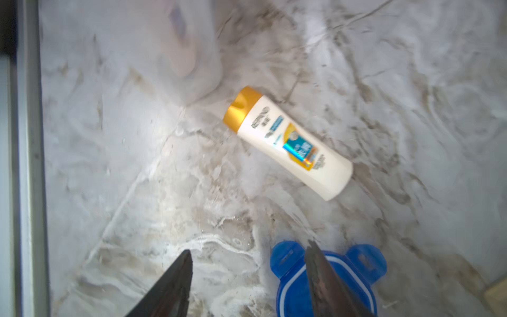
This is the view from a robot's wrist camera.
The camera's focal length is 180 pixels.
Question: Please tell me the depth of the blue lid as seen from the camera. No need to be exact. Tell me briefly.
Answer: It's roughly 16 cm from the lens.

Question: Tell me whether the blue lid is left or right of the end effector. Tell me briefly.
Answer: Pretty sure it's right.

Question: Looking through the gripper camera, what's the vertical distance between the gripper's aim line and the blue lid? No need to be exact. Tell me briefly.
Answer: 7 cm down.

